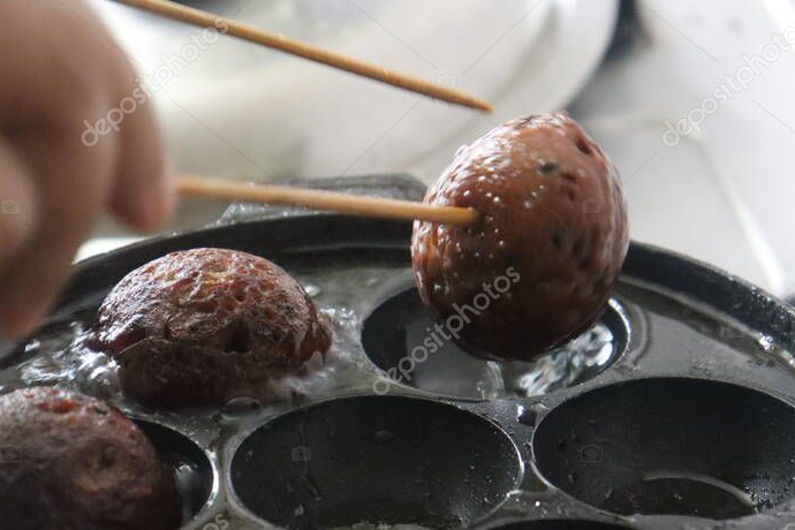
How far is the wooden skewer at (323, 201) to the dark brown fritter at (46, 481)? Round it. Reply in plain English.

7cm

